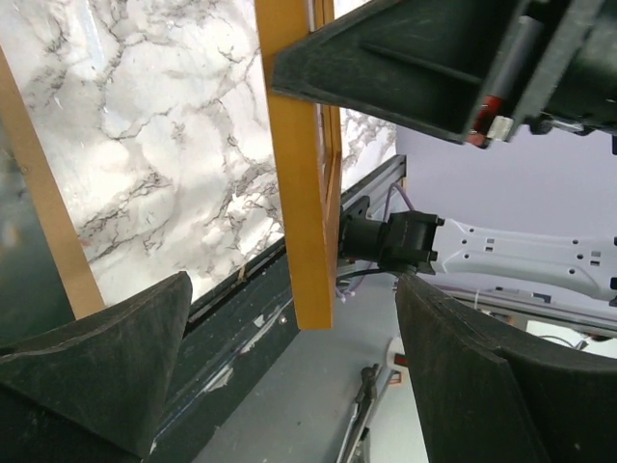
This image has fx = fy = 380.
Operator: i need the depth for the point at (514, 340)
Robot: Around 0.080 meters.
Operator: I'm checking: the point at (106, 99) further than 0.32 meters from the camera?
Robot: no
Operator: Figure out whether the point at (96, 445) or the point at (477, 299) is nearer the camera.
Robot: The closer one is the point at (96, 445).
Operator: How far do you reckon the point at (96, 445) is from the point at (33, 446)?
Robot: Around 0.018 meters.
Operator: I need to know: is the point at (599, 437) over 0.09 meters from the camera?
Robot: no
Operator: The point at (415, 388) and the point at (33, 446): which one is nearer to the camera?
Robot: I'd say the point at (33, 446).
